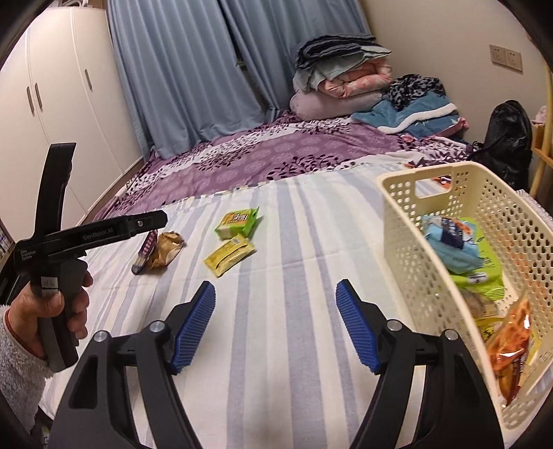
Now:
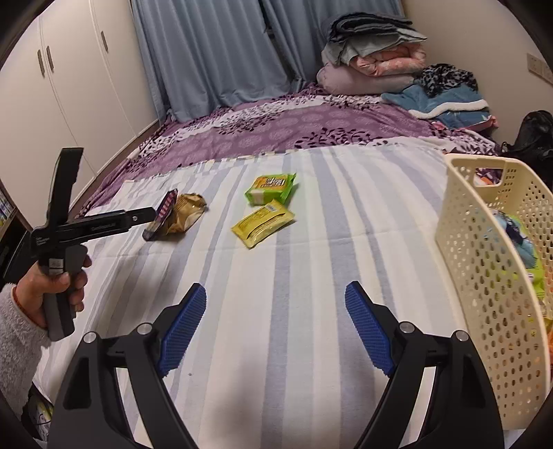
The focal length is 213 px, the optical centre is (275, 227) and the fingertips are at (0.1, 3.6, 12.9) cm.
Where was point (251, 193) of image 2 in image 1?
[219, 229]
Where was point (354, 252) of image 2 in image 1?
[304, 273]
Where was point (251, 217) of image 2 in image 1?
[219, 250]
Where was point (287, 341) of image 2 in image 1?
[245, 350]
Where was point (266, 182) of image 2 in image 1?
[233, 218]
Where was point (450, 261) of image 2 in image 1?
[400, 272]
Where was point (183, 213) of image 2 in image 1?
[164, 250]
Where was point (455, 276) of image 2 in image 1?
[403, 286]
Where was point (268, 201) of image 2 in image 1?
[234, 235]
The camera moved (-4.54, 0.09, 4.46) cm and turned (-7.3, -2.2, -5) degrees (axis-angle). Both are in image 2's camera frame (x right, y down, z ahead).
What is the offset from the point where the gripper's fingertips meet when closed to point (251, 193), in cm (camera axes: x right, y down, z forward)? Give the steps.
Same point in image 1: (219, 229)
Lens distortion: small
Without the rotation = (219, 229) rotated by (7.3, 2.2, 5) degrees = (228, 197)
Shift in x = 228 - 251 = -23 px
Pixels from centre = 228 - 275 = -47 px
Depth = (focal length · move right - pixels from centre · move ahead) / shift = (213 · (-4.54) - (-47) · 4.46) / (-23) = (-967.02 - (-209.62)) / (-23) = -757.4 / (-23) = 32.9 cm
Right of the camera ≈ -3.9 cm
Down from the camera ≈ -5.3 cm
From the fingertips = (right, down, depth) - fingertips = (-3.9, -5.3, 32.9) - (0.1, 3.6, 12.9) = (-4.0, -8.9, 20.0) cm
Is that point where the fingertips would close? no
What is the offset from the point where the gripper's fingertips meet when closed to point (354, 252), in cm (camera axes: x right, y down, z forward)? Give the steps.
Same point in image 1: (304, 273)
Lens distortion: too large to triangulate
Depth ≈ 22.9 cm
Right of the camera ≈ 8.9 cm
Down from the camera ≈ 2.8 cm
From the fingertips = (right, down, depth) - fingertips = (8.9, 2.8, 22.9) - (0.1, 3.6, 12.9) = (8.8, -0.8, 10.0) cm
Is that point where the fingertips would close? no
